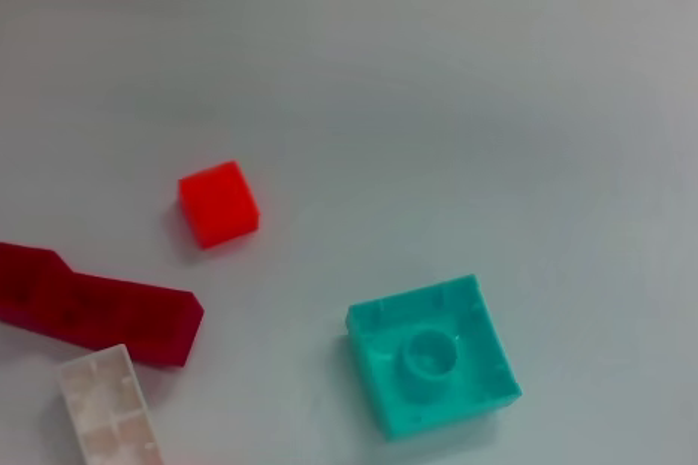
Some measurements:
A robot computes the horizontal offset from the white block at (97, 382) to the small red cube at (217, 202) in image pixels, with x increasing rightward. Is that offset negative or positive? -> positive
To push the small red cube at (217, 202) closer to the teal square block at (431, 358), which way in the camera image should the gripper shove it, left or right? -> right
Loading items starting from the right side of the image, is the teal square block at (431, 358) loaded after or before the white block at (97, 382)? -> before
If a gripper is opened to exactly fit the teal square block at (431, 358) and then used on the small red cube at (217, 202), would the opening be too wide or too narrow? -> too wide
